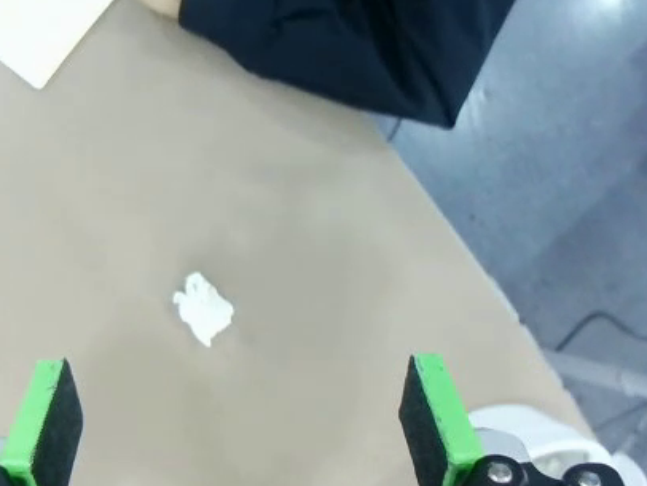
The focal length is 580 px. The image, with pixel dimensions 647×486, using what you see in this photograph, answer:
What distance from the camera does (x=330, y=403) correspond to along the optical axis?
55.1cm

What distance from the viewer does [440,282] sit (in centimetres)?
56.5

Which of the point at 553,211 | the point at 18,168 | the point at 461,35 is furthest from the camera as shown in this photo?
the point at 553,211

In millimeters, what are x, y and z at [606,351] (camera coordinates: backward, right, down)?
(-1567, 841, 321)

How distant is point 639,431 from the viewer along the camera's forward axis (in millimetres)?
1578

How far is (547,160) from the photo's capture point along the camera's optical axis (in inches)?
60.94

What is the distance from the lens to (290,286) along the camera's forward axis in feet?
1.795

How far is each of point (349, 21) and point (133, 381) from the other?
38.9 centimetres

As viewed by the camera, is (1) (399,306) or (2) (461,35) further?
(1) (399,306)

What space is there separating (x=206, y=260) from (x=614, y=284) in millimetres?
1424

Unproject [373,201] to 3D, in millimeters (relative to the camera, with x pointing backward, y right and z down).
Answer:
(-556, 48, -40)

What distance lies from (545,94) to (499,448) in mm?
1626

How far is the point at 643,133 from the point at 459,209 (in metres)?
0.683

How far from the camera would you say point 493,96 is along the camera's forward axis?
60.29 inches

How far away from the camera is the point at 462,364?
1.862 ft

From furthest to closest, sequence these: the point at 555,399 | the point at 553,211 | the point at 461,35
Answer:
the point at 553,211
the point at 555,399
the point at 461,35

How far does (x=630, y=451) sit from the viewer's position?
1.571 m

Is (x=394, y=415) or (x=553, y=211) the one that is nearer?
(x=394, y=415)

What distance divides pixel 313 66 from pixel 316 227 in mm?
151

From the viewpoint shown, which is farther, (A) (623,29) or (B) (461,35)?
(A) (623,29)

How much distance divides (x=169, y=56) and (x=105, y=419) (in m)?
0.362

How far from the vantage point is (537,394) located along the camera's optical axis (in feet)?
1.897

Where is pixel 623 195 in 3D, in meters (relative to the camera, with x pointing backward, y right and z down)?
(-1.581, 0.902, -0.139)
